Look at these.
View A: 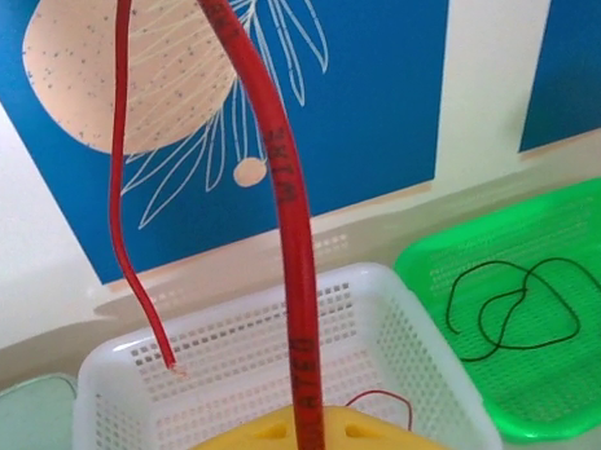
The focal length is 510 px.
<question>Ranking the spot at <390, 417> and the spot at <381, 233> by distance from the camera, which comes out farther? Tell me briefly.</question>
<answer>My answer is the spot at <381, 233>.</answer>
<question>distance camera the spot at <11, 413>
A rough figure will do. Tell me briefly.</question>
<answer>Its depth is about 50cm.</answer>
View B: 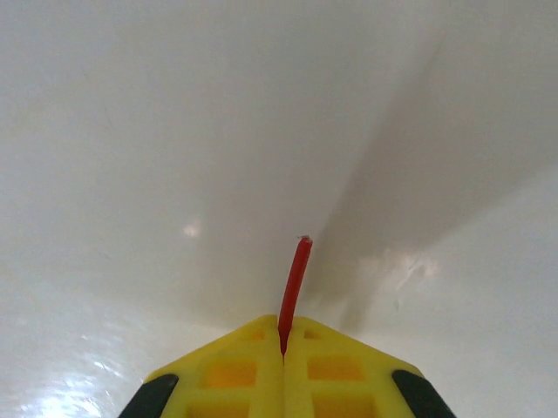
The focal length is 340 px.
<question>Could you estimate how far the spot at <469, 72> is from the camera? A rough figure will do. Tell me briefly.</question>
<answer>The depth is 7cm.</answer>
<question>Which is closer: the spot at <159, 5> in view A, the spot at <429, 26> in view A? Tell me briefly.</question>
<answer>The spot at <159, 5> in view A sits closer.</answer>
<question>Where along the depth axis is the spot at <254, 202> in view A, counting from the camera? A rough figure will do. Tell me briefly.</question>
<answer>It's roughly 57cm from the lens.</answer>
